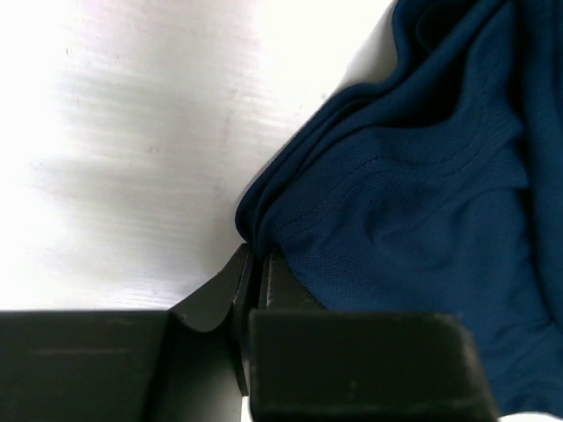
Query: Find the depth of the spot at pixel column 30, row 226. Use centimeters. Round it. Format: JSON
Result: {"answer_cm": 13}
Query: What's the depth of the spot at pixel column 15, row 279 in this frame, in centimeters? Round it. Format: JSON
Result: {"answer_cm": 14}
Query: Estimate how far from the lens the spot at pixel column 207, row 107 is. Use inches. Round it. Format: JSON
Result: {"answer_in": 4}
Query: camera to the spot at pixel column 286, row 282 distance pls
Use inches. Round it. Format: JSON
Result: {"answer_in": 4}
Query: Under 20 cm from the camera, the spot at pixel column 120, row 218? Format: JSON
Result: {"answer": true}
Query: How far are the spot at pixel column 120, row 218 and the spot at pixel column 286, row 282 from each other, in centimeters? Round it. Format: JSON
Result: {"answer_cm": 7}
